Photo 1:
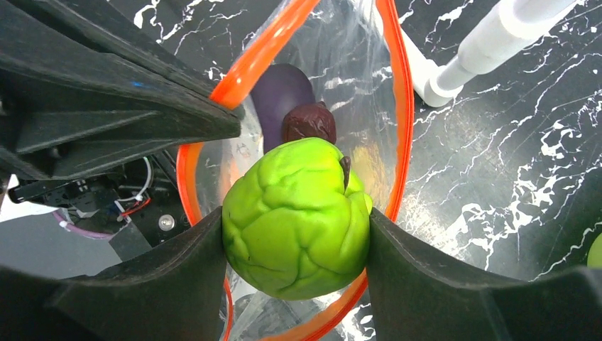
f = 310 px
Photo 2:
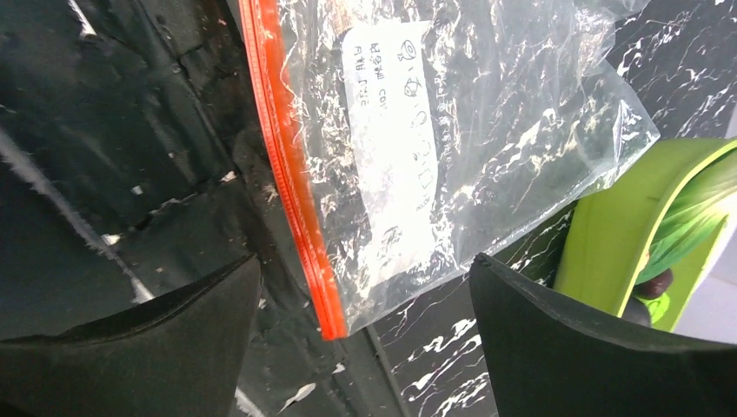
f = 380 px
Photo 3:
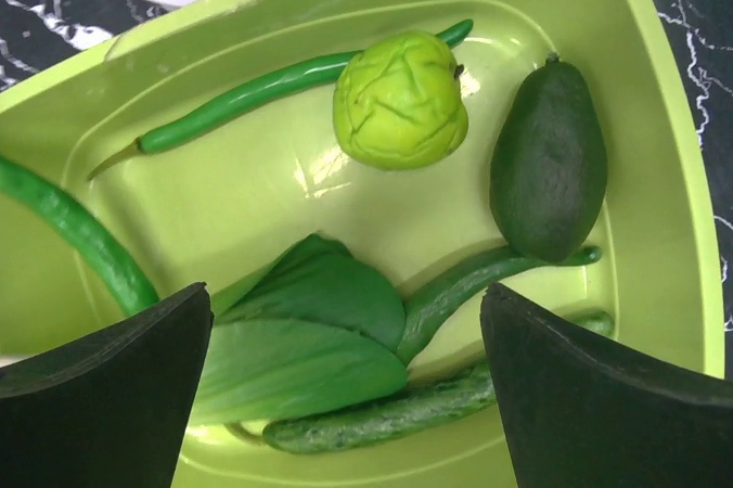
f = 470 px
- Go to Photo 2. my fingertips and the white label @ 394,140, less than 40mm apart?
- No.
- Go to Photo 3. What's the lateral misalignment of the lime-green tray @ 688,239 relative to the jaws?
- 150mm right.
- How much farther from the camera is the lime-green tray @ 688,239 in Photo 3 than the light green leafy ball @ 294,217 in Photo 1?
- 96mm.
